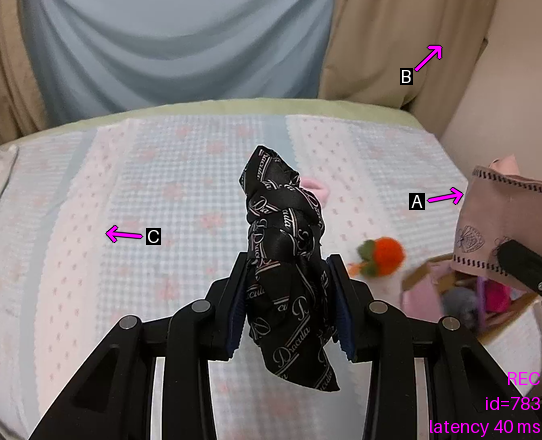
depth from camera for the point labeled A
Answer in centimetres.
about 54.9 cm
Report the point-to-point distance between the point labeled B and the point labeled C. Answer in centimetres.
about 109.3 cm
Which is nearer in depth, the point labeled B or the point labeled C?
the point labeled C
